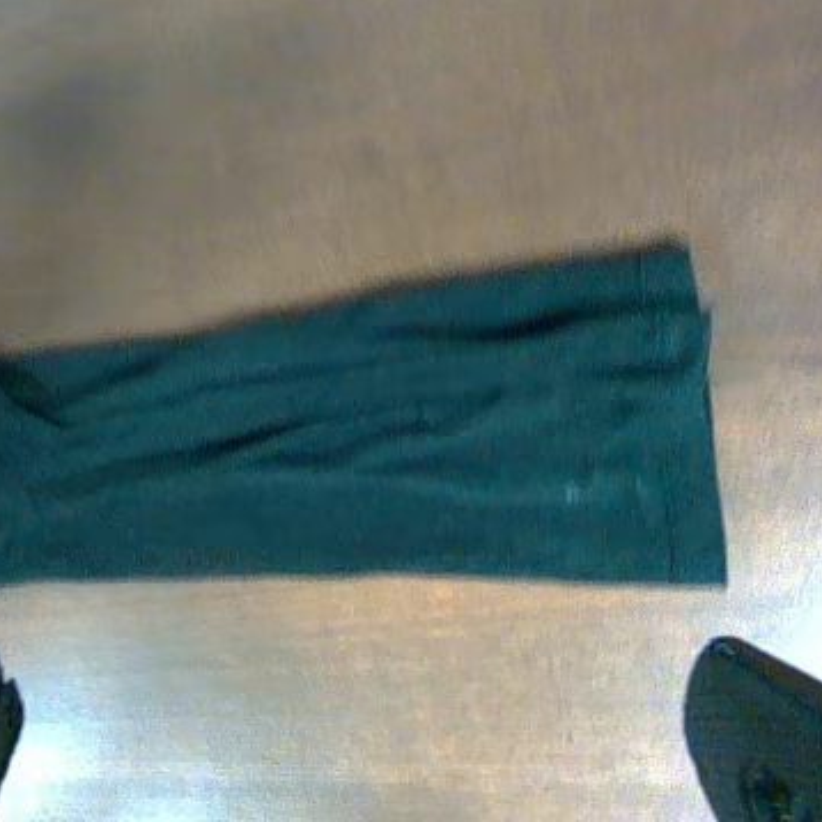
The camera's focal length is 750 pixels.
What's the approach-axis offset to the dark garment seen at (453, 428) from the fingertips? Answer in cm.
About 27.5 cm.
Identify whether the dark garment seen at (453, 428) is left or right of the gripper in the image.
Easy: right.
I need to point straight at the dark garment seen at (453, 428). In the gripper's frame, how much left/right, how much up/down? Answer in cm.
Shift 5.3 cm to the right and 9.9 cm down.
